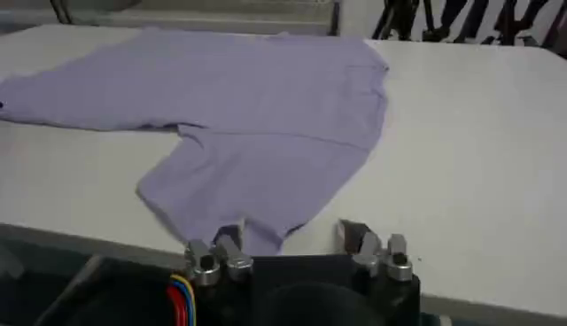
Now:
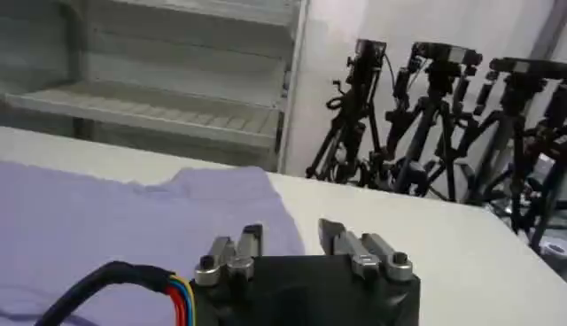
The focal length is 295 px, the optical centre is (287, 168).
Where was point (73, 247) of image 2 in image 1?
[214, 77]
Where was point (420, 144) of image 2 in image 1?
[478, 18]
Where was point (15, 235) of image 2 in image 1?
[174, 73]
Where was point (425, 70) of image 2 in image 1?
out of view
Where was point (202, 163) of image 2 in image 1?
[278, 35]
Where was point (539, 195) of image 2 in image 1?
out of view
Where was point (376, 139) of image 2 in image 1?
[429, 15]
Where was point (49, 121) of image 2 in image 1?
hidden
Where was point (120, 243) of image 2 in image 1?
[242, 74]
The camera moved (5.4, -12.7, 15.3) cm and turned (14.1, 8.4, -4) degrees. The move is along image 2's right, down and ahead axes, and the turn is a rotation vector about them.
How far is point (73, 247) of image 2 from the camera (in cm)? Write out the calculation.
In image 1: (214, 77)
Lens distortion: small
With the camera's turn undone = (214, 77) rotated by (-14.1, -8.4, 4) degrees = (175, 144)
Shift in y = 144 - 247 = -103 px
Pixels from centre = 144 - 168 = -24 px
Depth = (focal length * move down - pixels from centre * move ahead) / shift = (295 * (-12.7) - (-24) * 15.3) / (-103) = (-3746.5 - (-367.2)) / (-103) = -3379.3 / (-103) = 32.8 cm
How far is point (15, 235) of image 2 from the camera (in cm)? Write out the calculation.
In image 1: (174, 73)
Lens distortion: small
With the camera's turn undone = (174, 73) rotated by (-14.1, -8.4, 4) degrees = (133, 136)
Shift in x = 133 - 15 = 118 px
Pixels from centre = 133 - 287 = -154 px
Depth = (focal length * move right - pixels from centre * move ahead) / shift = (295 * 5.4 - (-154) * 15.3) / 118 = (1593 - (-2356.2)) / 118 = 3949.2 / 118 = 33.5 cm
